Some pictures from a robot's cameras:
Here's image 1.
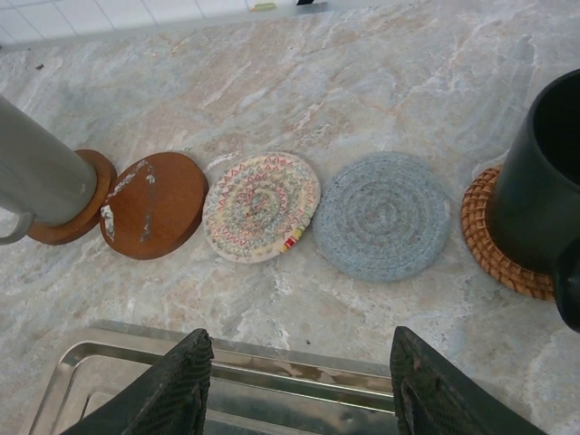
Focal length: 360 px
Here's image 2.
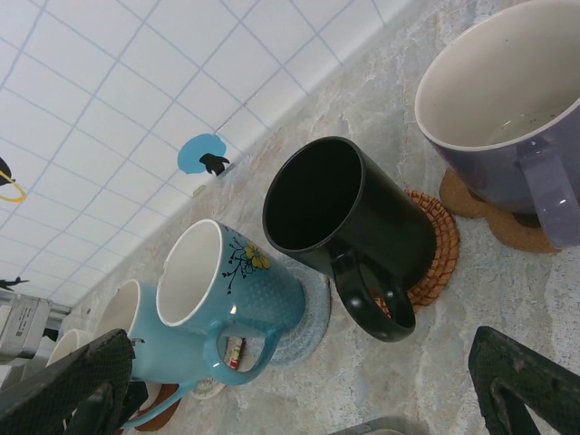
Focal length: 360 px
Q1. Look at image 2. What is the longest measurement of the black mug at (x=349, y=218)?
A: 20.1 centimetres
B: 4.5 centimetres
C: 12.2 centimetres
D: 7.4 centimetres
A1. C: 12.2 centimetres

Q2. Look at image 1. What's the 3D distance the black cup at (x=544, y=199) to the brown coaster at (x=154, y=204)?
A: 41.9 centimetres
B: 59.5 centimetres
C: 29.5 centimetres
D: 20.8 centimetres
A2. C: 29.5 centimetres

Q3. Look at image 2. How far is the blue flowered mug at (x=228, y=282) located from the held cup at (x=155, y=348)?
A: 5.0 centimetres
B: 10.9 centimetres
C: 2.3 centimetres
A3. B: 10.9 centimetres

